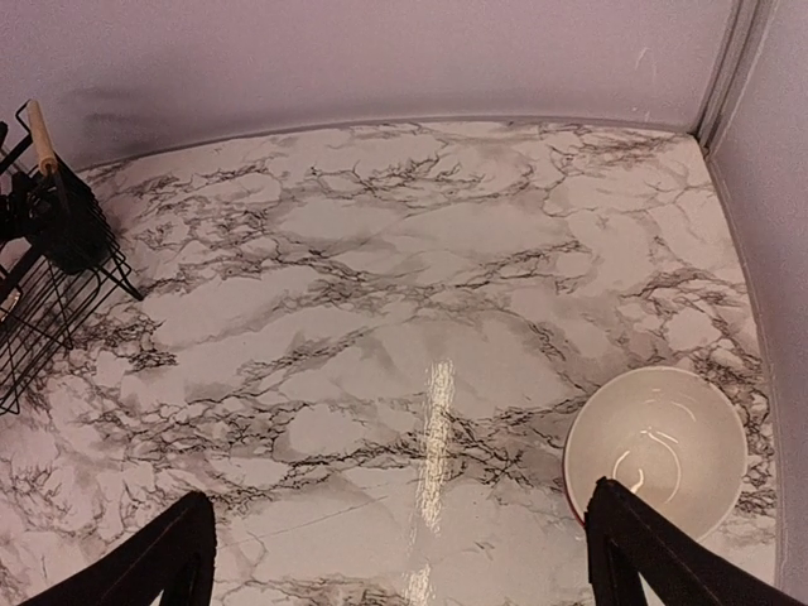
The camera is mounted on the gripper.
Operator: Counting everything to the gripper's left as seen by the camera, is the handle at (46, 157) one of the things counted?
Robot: yes
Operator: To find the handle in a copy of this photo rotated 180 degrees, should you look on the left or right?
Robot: right
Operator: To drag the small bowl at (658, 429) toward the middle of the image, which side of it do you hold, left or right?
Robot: left
